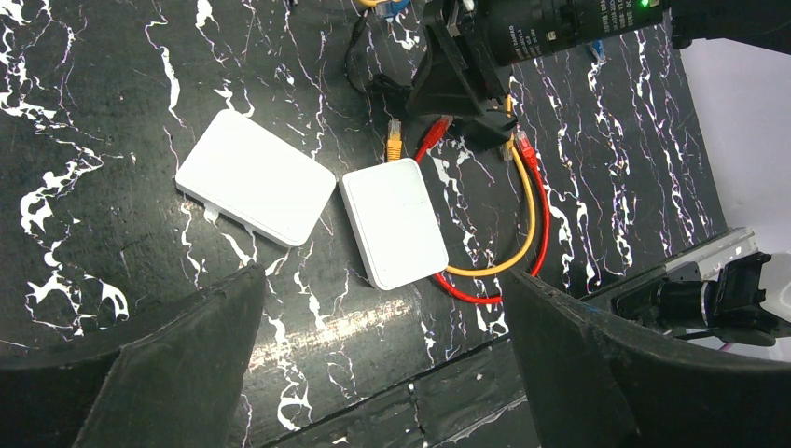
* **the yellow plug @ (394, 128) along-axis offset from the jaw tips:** 9.2 inches
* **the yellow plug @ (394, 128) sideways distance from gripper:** 0.3 inches to the right
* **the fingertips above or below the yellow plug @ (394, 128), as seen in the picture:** below
